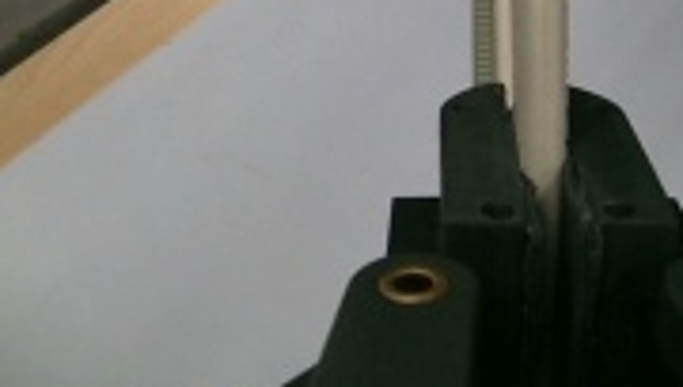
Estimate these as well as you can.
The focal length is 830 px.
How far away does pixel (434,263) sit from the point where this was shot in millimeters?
around 74 mm
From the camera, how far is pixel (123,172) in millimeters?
around 481 mm
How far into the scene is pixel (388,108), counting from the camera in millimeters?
around 472 mm
